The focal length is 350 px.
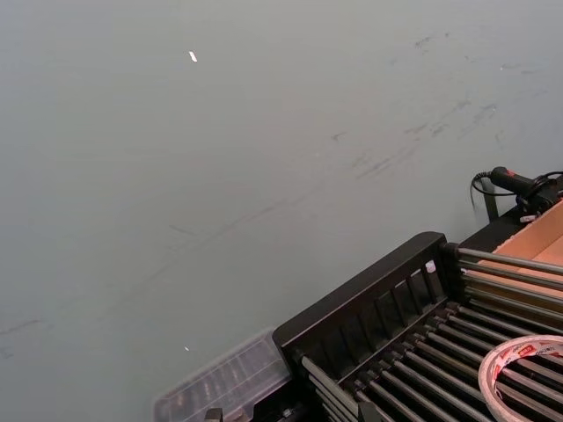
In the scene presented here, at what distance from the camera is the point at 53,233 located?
384 mm

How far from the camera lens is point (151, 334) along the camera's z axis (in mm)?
453

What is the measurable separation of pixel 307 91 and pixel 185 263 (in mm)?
263

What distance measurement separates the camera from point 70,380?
438 mm

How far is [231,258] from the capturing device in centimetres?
46.1

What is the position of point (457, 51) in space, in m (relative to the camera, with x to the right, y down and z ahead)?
(0.255, -0.235, 0.509)

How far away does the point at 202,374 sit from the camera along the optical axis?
47.6 centimetres

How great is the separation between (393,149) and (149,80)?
339 mm

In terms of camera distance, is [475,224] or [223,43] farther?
[475,224]

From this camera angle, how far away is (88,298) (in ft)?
1.371

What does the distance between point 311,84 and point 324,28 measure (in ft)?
0.209

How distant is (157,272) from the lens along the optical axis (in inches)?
17.05

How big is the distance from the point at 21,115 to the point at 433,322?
495 mm

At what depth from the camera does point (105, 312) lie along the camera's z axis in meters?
0.428

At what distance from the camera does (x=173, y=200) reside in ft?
1.358

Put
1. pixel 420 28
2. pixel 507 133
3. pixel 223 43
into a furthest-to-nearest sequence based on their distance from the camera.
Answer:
pixel 507 133 → pixel 420 28 → pixel 223 43

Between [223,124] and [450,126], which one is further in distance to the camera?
[450,126]

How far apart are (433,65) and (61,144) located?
486 millimetres

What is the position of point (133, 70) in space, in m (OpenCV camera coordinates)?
(-0.154, -0.143, 0.353)

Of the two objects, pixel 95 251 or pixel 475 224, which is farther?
pixel 475 224

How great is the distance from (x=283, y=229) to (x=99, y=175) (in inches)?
9.12

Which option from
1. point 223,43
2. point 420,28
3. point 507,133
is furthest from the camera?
point 507,133

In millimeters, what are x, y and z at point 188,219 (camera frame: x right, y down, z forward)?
(-117, 10, 426)
